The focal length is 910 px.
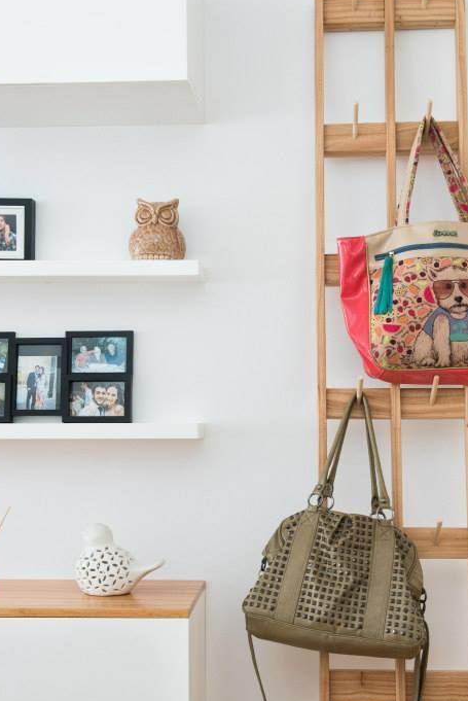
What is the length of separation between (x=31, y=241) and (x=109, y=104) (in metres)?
0.40

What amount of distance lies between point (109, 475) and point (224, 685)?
0.61 metres

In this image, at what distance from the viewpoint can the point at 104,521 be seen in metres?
2.33

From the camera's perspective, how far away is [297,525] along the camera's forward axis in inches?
81.7

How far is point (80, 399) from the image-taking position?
7.57 ft

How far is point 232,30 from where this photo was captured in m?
2.40

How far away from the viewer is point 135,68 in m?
2.13

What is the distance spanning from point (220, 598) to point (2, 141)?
1.32 metres

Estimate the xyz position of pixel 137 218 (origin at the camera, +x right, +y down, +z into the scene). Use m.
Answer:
(-0.24, -0.32, 2.26)

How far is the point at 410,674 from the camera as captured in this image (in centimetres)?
218

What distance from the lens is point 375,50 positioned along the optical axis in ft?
7.79

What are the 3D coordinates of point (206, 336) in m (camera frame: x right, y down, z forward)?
(-0.07, -0.04, 2.36)

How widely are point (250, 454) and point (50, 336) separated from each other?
1.98 feet

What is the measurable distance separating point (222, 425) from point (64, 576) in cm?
57

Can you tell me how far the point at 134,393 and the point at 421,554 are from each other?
83 centimetres

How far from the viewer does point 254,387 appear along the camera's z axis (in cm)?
234

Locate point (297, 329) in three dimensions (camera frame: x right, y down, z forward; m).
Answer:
(0.16, -0.05, 2.34)

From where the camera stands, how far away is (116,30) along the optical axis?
2151mm
